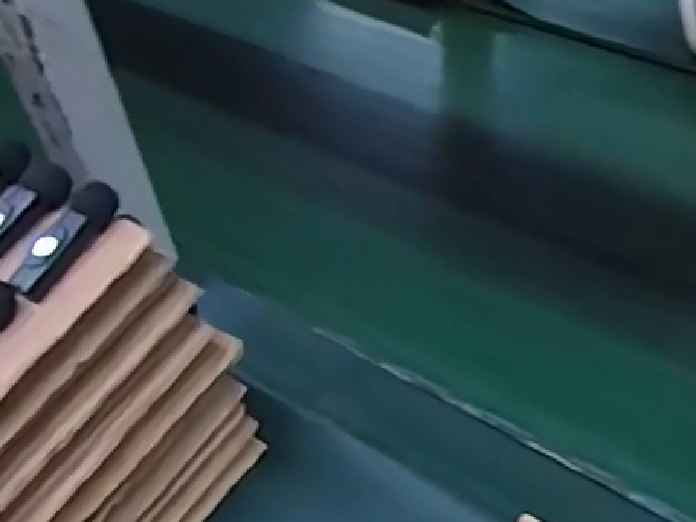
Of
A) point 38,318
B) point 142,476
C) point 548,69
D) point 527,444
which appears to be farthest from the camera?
point 548,69

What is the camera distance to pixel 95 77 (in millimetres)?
510

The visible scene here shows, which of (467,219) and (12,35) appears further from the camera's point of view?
(467,219)

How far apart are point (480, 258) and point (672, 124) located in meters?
0.242

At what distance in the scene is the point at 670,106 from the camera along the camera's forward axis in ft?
2.711

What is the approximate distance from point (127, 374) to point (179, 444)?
0.201ft

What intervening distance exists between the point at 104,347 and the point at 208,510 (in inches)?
5.81

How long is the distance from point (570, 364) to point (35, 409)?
18.10 inches

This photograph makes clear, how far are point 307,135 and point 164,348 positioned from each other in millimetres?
363

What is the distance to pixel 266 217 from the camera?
2.182 ft

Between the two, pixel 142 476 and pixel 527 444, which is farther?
pixel 527 444

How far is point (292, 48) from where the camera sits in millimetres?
1159

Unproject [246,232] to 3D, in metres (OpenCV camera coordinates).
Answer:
(-0.075, -0.021, 0.651)

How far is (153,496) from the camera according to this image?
46.4cm

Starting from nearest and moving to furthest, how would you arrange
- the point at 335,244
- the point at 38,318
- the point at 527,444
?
the point at 38,318 → the point at 527,444 → the point at 335,244

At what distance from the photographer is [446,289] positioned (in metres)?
0.722

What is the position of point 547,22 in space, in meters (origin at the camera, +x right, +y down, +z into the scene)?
(0.189, -0.226, 0.835)

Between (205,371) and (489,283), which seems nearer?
(205,371)

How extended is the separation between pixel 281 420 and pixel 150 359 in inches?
5.13

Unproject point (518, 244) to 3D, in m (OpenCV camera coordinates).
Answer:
(0.147, -0.014, 0.754)

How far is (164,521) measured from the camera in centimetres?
48.1

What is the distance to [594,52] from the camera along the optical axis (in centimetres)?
85.8

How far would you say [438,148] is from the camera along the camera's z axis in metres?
0.830
